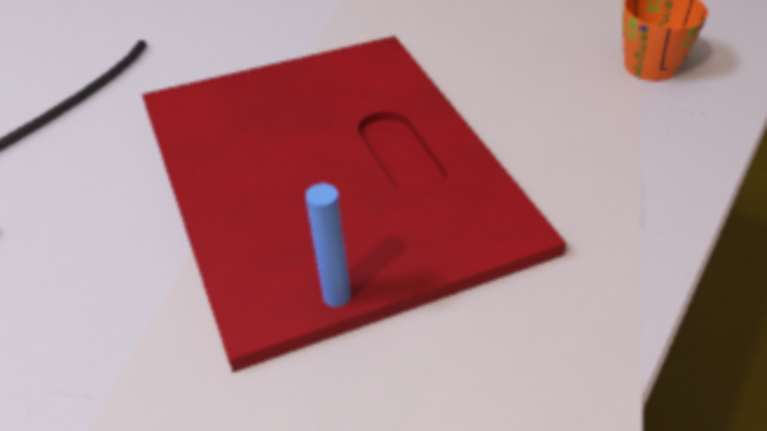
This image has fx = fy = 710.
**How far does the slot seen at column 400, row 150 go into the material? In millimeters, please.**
6 millimetres

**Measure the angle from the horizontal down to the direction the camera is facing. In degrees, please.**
43 degrees

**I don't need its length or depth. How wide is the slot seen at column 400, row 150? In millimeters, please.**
30 millimetres

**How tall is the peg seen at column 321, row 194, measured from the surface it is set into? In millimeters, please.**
58 millimetres

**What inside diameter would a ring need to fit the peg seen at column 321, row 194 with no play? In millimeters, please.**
12 millimetres

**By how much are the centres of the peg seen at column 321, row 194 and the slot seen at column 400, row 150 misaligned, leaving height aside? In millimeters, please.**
104 millimetres

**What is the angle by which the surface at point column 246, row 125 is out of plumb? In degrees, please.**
90 degrees

